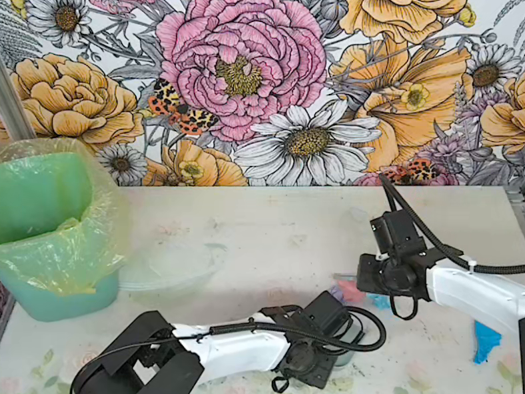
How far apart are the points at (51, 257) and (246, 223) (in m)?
0.48
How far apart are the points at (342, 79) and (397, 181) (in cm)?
33.7
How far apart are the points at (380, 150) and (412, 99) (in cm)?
14.5
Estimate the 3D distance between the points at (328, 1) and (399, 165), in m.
0.45
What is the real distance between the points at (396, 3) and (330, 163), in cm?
39.4
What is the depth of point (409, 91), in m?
1.07
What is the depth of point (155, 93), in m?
1.06
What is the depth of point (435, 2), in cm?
93.0
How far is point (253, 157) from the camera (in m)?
1.20
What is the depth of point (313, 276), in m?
1.07
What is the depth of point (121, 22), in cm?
94.3
